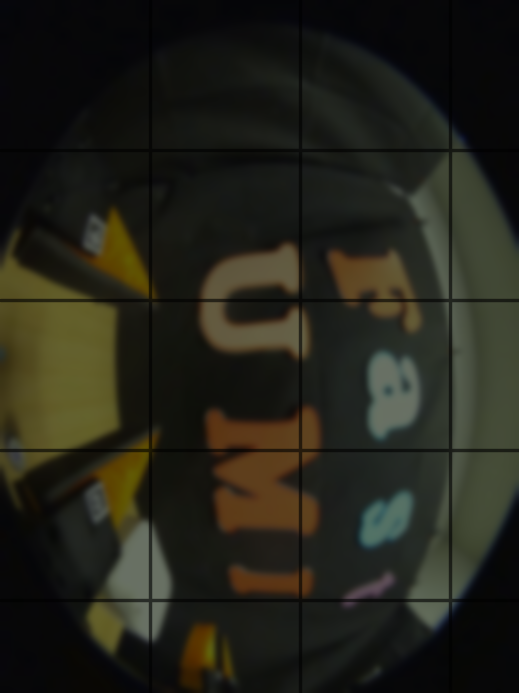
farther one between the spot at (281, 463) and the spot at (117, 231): spot at (281, 463)
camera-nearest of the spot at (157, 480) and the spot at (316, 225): spot at (157, 480)
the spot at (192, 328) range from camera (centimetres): 55.0
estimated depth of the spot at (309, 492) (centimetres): 49.2
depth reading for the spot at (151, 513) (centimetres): 49.0
